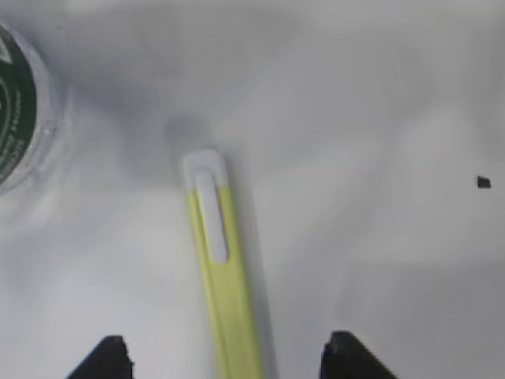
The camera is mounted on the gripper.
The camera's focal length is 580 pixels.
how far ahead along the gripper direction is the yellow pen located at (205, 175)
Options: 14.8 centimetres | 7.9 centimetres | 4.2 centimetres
7.9 centimetres
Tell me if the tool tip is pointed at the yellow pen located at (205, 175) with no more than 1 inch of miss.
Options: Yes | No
Yes
